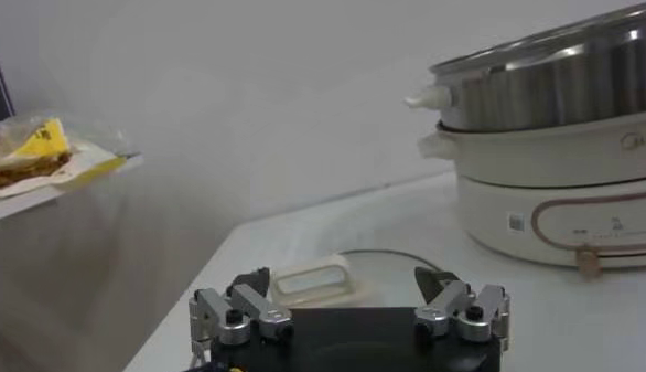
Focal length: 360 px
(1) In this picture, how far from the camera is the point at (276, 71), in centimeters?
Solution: About 72.3 centimeters.
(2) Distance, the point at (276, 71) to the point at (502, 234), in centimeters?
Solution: About 52.4 centimeters.
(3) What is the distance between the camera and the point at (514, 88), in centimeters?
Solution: About 32.1 centimeters.
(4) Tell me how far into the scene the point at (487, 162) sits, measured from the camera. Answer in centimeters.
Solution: About 37.2 centimeters.
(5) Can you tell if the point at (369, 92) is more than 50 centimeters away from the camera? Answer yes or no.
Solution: Yes.
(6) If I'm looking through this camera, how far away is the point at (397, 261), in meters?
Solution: About 0.463 meters.
